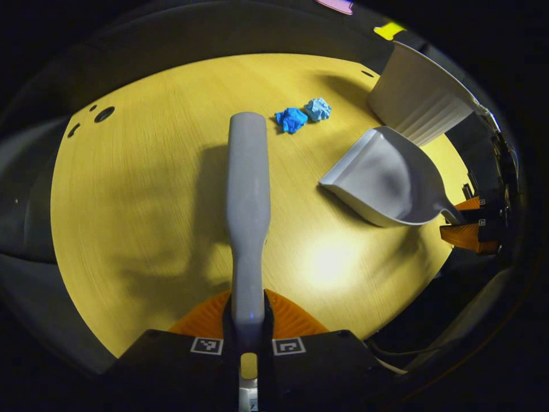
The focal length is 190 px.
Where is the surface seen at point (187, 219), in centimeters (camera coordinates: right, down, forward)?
(-9.7, 1.7, 18.7)

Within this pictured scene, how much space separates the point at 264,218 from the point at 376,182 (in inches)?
8.60

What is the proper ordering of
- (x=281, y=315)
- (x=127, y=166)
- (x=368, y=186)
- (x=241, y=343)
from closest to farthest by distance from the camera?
(x=241, y=343) < (x=281, y=315) < (x=127, y=166) < (x=368, y=186)

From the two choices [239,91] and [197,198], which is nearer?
[197,198]

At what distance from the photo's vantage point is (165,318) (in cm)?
14.4

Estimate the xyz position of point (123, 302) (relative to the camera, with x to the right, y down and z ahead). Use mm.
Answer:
(-178, 135, 134)

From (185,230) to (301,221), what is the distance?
13.3 cm

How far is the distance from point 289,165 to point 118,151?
26.1 cm

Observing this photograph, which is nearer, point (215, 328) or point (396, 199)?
point (215, 328)

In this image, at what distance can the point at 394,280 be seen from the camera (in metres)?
0.21

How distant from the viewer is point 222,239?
18.9cm

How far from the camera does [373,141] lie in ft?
0.91

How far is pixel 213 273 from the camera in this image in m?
0.17

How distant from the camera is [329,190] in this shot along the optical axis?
0.23 m

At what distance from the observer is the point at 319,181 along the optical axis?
0.23 meters

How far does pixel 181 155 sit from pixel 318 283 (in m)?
0.25

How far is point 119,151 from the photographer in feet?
0.63

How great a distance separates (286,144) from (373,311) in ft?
0.99

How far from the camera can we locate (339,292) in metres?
0.20

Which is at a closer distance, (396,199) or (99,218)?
(99,218)

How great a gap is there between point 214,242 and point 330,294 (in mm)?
156

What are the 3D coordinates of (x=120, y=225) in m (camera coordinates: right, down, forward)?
(-0.187, 0.026, 0.165)

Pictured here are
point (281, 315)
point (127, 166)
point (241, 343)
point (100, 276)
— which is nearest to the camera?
point (241, 343)
